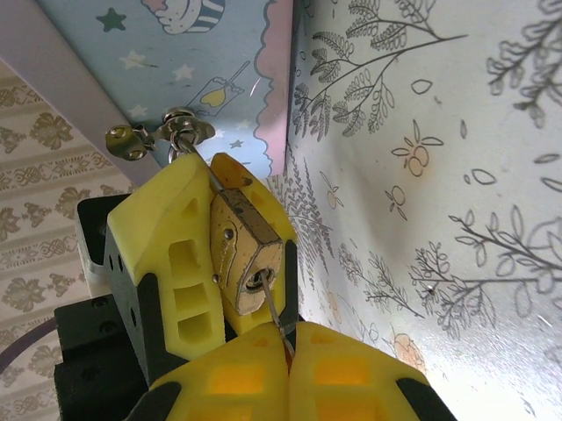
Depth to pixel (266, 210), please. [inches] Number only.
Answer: 4.6
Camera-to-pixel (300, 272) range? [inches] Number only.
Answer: 9.7
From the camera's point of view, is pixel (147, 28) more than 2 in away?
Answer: Yes.
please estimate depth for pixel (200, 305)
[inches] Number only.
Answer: 4.2
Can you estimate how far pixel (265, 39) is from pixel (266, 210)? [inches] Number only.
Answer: 2.1
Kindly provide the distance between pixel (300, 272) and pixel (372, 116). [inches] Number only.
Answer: 6.6
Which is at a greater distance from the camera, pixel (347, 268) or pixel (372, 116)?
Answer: pixel (347, 268)
